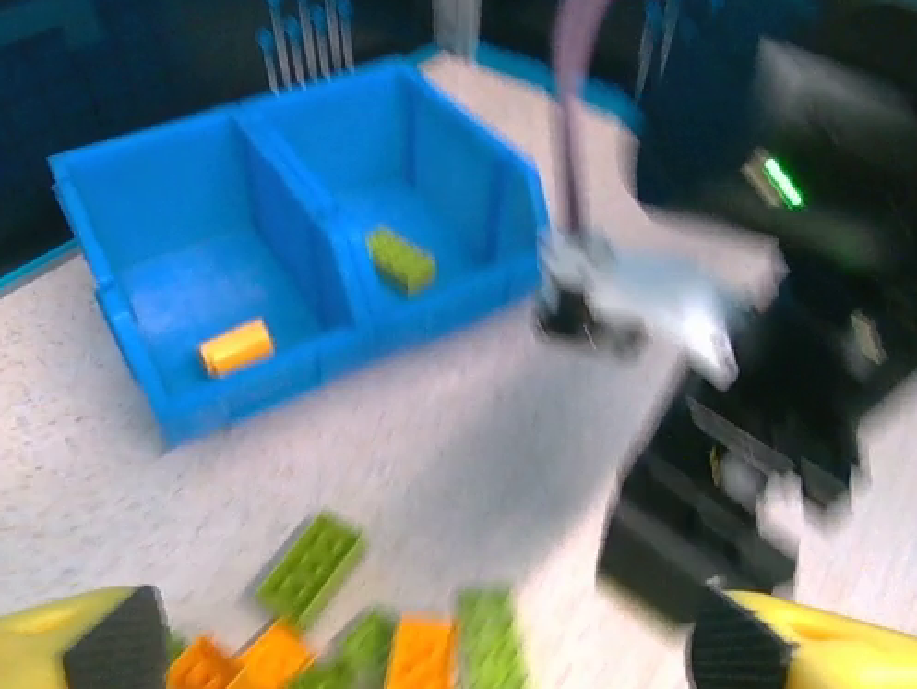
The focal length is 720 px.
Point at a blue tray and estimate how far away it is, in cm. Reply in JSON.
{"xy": [222, 217], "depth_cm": 62.6}
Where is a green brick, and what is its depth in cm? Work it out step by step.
Location: (299, 586)
Edges: (277, 615), (350, 524)
Size in the image = sqrt((350 - 277)**2 + (615 - 524)**2) = 117 px
Actual size ~ 6.6 cm
Distance = focal length * actual size / size in the image = 720 * 6.6 / 117 = 40.6 cm
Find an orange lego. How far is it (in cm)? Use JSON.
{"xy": [419, 686], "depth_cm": 34.9}
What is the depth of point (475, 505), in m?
0.456
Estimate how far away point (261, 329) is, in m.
0.514
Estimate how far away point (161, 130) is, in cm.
56.2
